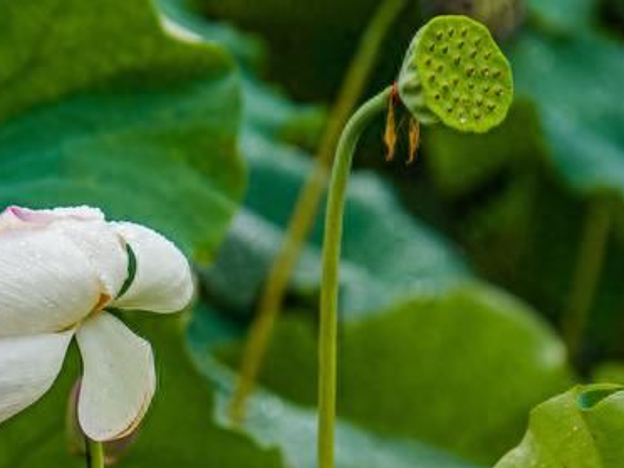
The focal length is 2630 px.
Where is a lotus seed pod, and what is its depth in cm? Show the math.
Pixel: (457, 76)
Edges: (420, 29), (495, 124)
Size in pixels = √((495 − 420)² + (124 − 29)²) = 121 px
Physical size ≈ 6.5 cm
Depth = focal length × physical size ÷ size in pixels = 2630 × 6.5 ÷ 121 = 141.3 cm
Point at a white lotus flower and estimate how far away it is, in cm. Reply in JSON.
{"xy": [2, 327], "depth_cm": 138.1}
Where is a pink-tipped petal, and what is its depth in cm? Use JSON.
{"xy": [5, 287], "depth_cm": 137.9}
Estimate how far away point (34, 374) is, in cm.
136.9
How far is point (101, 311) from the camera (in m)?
1.44
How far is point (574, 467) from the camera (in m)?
1.62
